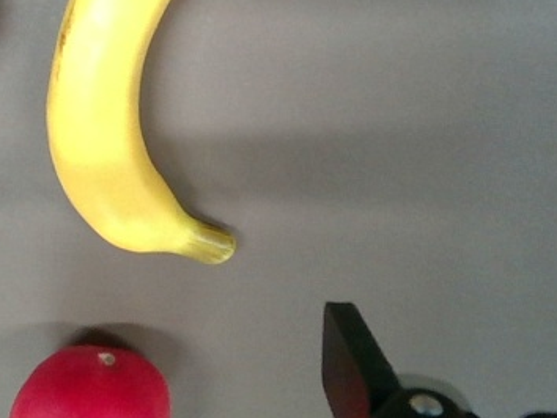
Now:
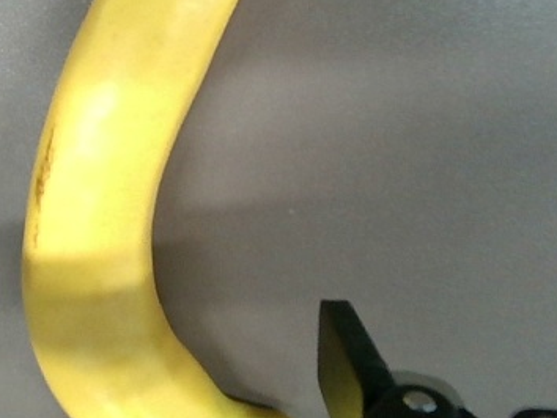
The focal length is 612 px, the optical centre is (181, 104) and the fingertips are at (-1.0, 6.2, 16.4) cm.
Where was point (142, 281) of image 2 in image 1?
[130, 114]
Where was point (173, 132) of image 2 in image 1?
[158, 11]
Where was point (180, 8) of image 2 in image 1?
out of view
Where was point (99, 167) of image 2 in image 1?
[104, 28]
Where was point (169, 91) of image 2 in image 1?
out of view
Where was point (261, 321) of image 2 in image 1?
[218, 164]
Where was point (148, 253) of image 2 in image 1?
[136, 95]
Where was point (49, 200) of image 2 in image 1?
[68, 48]
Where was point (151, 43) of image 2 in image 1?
out of view
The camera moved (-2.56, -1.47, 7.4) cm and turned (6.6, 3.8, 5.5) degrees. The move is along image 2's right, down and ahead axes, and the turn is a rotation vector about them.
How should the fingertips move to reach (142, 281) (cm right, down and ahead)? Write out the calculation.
Match in image 1: (130, 114)
Lens distortion: small
Corrected for the turn = (130, 114) rotated by (-6.6, -3.8, -5.5) degrees = (93, 192)
Parallax in y = 192 - 281 = -89 px
Pixels from centre = 192 - 104 = 88 px
Depth = (focal length * move down - pixels from centre * move ahead) / parallax = (612 * (-1.47) - 88 * 7.4) / (-89) = (-899.64 - 651.2) / (-89) = -1550.84 / (-89) = 17.4 cm
Right of the camera = (x - centre x) * depth / focal length = (142 - 181) * 17.4 / 612 = -1.1 cm
Down from the camera = (y - centre y) * depth / focal length = (281 - 104) * 17.4 / 612 = 5.0 cm
From the fingertips = (right, down, depth) - fingertips = (-1.1, 5.0, 17.4) - (-1.0, 6.2, 16.4) = (-0.1, -1.2, 1.0) cm
Between the fingers? maybe
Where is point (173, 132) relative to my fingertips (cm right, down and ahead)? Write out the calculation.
Match in image 1: (158, 11)
Lens distortion: small
Corrected for the turn = (158, 11) rotated by (-6.6, -3.8, -5.5) degrees = (112, 86)
Parallax in x = 112 - 173 = -61 px
Pixels from centre = 112 - 181 = -69 px
Depth = (focal length * move right - pixels from centre * move ahead) / parallax = (612 * (-2.56) - (-69) * 7.4) / (-61) = (-1566.72 - (-510.6)) / (-61) = -1056.12 / (-61) = 17.3 cm
Right of the camera = (x - centre x) * depth / focal length = (173 - 181) * 17.3 / 612 = -0.2 cm
Down from the camera = (y - centre y) * depth / focal length = (132 - 104) * 17.3 / 612 = 0.8 cm
From the fingertips = (right, down, depth) - fingertips = (-0.2, 0.8, 17.3) - (-1.0, 6.2, 16.4) = (0.8, -5.4, 0.9) cm
Between the fingers? no
